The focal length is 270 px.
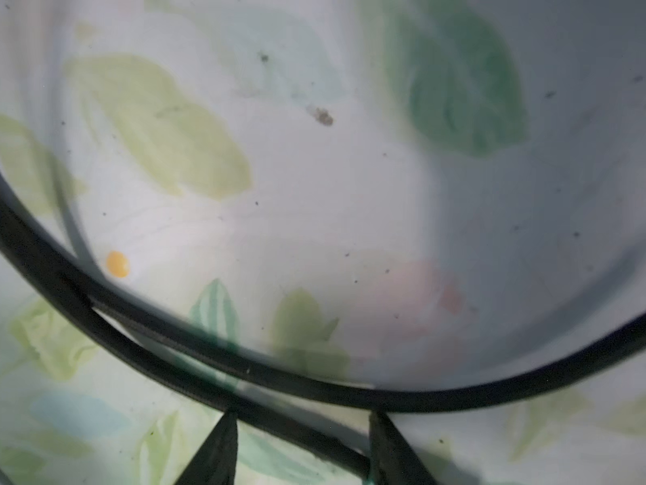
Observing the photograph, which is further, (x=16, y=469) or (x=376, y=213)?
(x=16, y=469)

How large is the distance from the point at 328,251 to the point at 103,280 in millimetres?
74

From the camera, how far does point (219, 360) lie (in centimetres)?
8.5

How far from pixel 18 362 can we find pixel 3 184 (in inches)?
2.44

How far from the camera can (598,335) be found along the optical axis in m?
0.085

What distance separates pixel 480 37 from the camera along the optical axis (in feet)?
0.231

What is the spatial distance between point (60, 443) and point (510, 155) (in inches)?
7.26

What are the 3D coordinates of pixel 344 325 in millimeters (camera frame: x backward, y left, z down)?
(-85, -7, 25)

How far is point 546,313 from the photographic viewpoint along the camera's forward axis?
0.084 meters

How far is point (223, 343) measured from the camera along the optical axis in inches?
3.41

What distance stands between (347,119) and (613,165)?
2.65 inches

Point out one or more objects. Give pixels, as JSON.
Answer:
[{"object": "cable", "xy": [247, 372]}]

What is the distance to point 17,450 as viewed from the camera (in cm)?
9.8

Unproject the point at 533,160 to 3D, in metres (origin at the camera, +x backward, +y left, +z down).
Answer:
(-0.076, -0.054, -0.019)

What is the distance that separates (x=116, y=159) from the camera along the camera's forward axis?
0.075m

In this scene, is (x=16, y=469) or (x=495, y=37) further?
(x=16, y=469)

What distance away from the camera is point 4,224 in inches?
3.02
